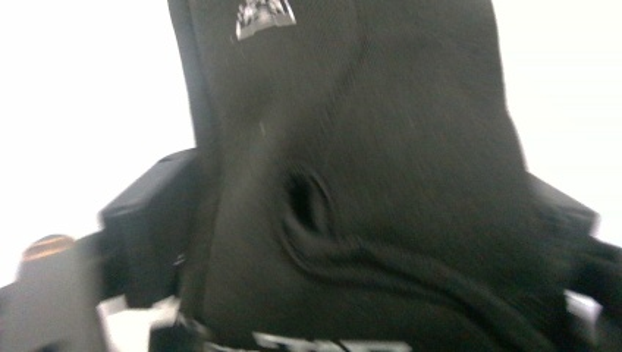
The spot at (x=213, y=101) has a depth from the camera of 10.2 centimeters.
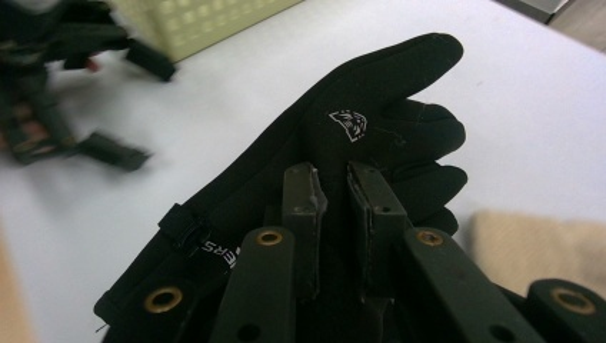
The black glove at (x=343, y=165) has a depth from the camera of 11.1 centimeters.
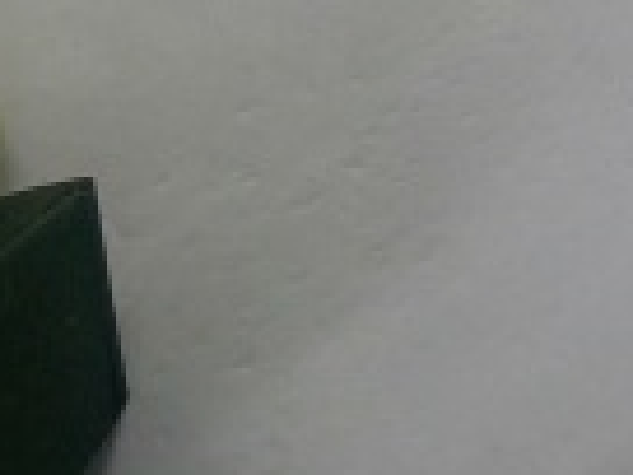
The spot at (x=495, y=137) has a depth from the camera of 10.9 centimeters.
